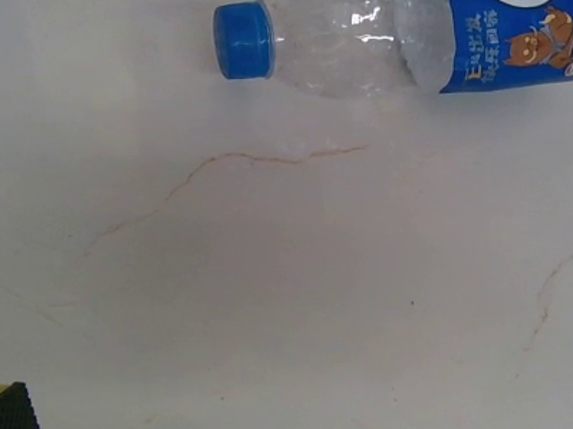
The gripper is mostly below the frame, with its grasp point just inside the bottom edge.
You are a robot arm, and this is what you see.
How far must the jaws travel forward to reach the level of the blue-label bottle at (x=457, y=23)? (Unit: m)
0.172 m.
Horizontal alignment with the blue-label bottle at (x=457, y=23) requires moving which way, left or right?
Should be right.
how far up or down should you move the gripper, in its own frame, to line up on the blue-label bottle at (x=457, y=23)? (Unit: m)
Estimate: 0.038 m up.
